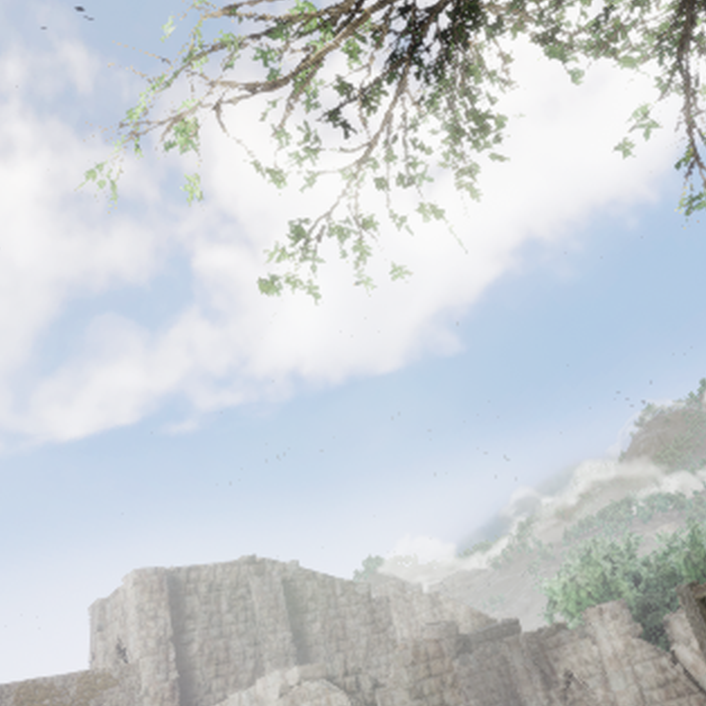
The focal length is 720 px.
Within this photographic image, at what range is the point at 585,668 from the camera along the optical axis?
27.8 meters

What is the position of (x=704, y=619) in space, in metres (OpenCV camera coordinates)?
(5.75, 4.34, 11.21)

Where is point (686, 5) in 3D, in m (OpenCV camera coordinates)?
(1.31, -1.35, 2.76)

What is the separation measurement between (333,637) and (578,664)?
1060 cm

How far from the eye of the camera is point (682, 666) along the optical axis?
2428cm

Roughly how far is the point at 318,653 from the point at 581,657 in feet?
36.4

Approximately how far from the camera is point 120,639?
30032 mm

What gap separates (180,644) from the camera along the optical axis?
28.3 meters

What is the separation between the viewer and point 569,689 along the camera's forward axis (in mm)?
28658

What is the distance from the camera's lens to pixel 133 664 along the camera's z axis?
88.0 feet

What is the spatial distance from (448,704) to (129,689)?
1579 centimetres

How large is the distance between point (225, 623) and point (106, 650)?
18.3 ft

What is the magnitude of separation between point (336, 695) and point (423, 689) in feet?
11.1

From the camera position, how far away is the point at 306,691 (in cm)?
1843

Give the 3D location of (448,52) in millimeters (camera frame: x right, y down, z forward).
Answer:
(382, -1150, 2784)

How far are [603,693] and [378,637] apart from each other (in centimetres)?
1041

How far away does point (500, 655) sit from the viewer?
3151 cm

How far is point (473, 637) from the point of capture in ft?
118
